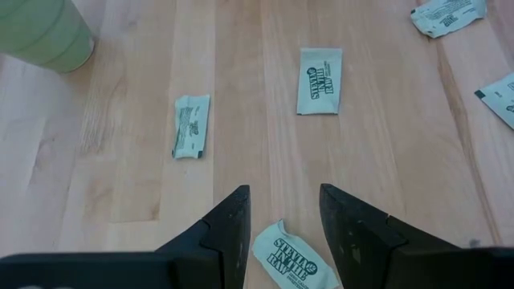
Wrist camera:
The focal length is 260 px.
**Which object has less sideways clearance from the picture's right border, the packet at (191, 105) or the green cup?**
the packet

**Would turning the camera right swing it toward or away from the green cup?**
away from

**If this image were a map with north pointing up, which of the packet at (191, 105) or the green cup would lie further north?**
the green cup

